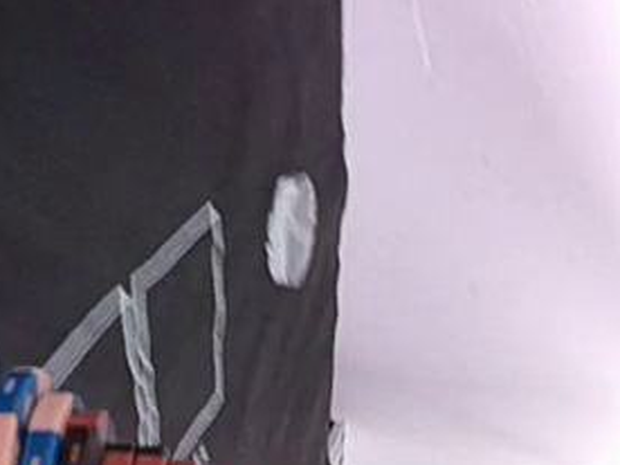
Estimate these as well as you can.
- Let me know whether the surface at x=228, y=432 is farther from the camera than 20 cm. Return a boolean.
- True
- What distance separates the surface at x=192, y=403 from the camera?
- Approximately 31 cm.
- What is the distance between the surface at x=90, y=383 and the surface at x=618, y=387, measured point to point?
- About 54 cm apart.
- Estimate how far from the lens the surface at x=90, y=383 is.
- Depth: 22 cm.
- Using depth, how far is the surface at x=371, y=342 from the surface at x=138, y=351?
- Close to 44 cm.
- Could you figure out which of the surface at x=138, y=351 and the surface at x=106, y=138 is farther away?
- The surface at x=138, y=351, by depth.
- How far off is the surface at x=371, y=342 from whoever took this picture?
- It's roughly 68 cm from the lens.
- How far does the camera sit from the surface at x=618, y=387?
- Roughly 64 cm from the viewpoint.
